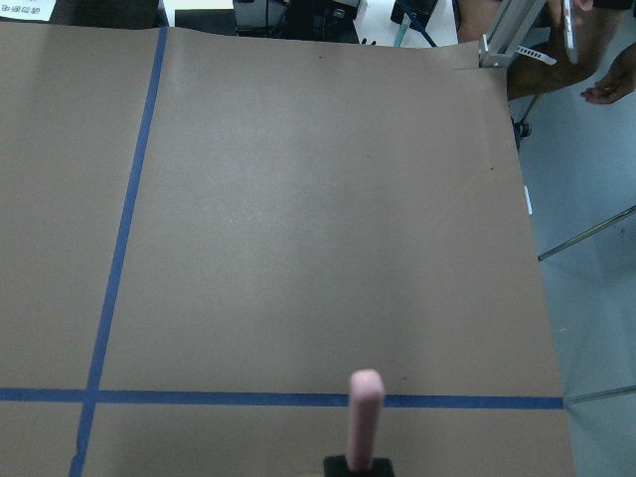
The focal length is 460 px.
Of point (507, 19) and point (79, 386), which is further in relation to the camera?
point (507, 19)

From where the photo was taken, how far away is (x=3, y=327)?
39.0 cm

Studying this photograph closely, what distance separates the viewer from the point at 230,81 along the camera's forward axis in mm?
511

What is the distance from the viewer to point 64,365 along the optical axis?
1.252ft

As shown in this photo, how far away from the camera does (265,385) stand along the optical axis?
0.388m

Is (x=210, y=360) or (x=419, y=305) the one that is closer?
(x=210, y=360)

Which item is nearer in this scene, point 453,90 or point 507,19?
point 507,19

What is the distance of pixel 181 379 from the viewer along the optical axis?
0.385 metres

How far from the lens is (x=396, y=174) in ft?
1.578

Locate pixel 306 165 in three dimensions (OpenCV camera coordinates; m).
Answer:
(-0.013, -0.074, 0.477)

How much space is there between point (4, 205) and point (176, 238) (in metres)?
0.166

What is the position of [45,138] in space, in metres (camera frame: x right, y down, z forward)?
(-0.278, -0.100, 0.465)

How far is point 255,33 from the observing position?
66.1 cm

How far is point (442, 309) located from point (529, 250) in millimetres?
113

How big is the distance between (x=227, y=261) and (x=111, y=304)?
106 millimetres

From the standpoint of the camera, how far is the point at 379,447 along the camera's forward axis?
376 millimetres

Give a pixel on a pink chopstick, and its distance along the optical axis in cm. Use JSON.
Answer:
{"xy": [365, 415], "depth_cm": 14.0}

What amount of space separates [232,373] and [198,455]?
67 millimetres
